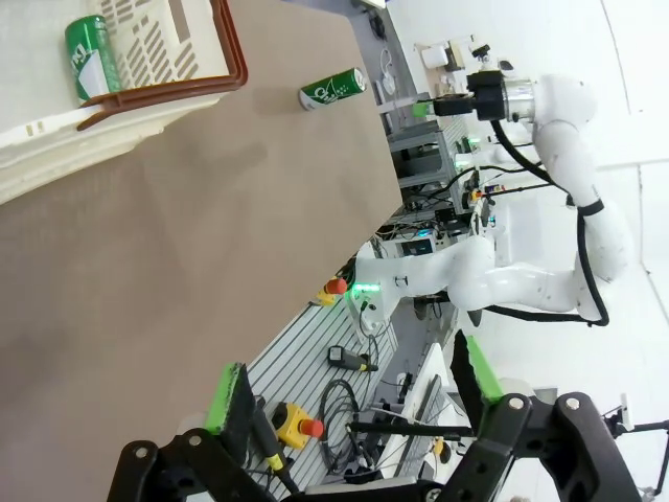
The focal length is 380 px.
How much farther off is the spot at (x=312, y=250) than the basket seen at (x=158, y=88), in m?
0.50 m.
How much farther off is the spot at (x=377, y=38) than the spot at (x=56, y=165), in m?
3.24 m.
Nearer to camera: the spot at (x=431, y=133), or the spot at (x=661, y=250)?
The spot at (x=431, y=133).
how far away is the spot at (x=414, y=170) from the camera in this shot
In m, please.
2.81 m.
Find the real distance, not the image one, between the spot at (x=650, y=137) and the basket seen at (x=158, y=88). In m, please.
4.65 m.
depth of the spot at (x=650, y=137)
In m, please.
2.96 m.
